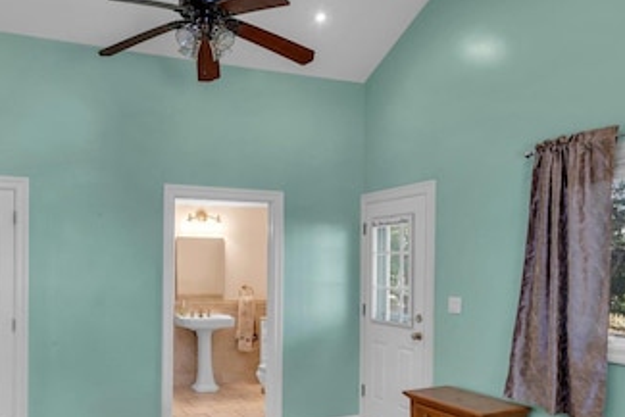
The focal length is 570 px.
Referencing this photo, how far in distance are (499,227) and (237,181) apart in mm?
2039

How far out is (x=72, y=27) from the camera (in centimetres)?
410

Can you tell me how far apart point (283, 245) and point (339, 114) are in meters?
1.30

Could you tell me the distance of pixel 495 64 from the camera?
415 cm

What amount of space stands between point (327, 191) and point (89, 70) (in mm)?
2223

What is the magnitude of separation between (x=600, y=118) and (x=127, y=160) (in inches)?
122

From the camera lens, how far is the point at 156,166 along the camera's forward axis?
444 cm

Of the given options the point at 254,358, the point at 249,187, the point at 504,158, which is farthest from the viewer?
the point at 254,358

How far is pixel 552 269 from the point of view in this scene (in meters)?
3.46

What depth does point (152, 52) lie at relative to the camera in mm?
4509

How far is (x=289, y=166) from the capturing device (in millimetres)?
5032

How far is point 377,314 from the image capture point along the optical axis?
16.7 feet

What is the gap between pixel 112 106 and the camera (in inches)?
170

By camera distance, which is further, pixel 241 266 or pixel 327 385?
pixel 241 266

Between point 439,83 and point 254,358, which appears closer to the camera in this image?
point 439,83

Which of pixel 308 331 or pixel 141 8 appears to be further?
pixel 308 331

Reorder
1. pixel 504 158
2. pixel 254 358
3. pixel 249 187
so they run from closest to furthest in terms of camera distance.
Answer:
pixel 504 158, pixel 249 187, pixel 254 358

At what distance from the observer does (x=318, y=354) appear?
497 cm

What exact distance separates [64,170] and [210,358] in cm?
306

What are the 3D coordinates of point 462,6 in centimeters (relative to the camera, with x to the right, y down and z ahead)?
(102, -139, 445)

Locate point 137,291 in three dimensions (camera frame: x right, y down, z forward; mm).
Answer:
(-1375, 644, 4252)

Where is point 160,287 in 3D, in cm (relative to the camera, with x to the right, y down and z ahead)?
(-121, 62, 434)

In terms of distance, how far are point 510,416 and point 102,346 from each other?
9.39 ft
